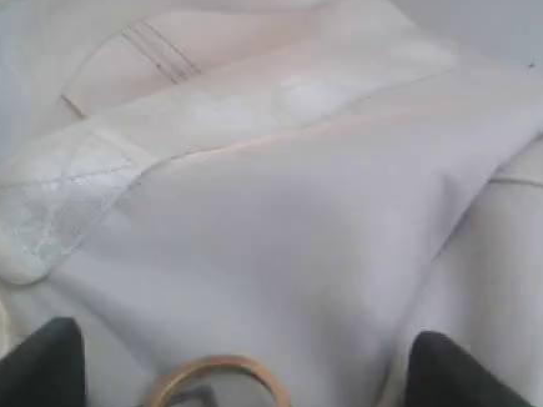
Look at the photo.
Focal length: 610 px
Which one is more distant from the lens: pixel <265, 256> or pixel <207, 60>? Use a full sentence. Of pixel <265, 256> and pixel <207, 60>, the more distant from the viewpoint is pixel <207, 60>.
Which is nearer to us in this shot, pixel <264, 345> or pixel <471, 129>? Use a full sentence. In the depth comparison of pixel <264, 345> and pixel <471, 129>, the closer one is pixel <264, 345>.
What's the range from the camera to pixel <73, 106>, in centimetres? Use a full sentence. Measured from the camera, pixel <73, 106> is 17.8 cm away.
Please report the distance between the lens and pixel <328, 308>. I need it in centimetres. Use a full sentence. Measured from the camera, pixel <328, 308> is 12.9 cm away.
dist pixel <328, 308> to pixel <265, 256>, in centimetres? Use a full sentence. Going straight from pixel <328, 308> to pixel <265, 256> covers 1.9 cm.
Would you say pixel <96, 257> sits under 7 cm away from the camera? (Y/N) N
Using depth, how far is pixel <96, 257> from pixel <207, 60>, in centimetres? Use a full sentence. From pixel <96, 257> to pixel <207, 60> it is 8.4 cm.
